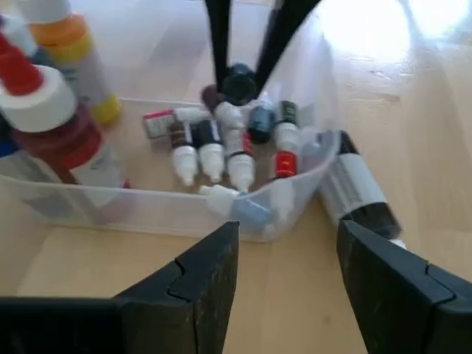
[request] Which direction word would mislead someone about where the red bottle at <56, 133> is relative to the tiny bottle at <211, 148>, left or right?
[reply] Right.
[request] Which way should the wrist camera pan, left or right, to push the red bottle at <56, 133> out of the image soonest?
[reply] Right.
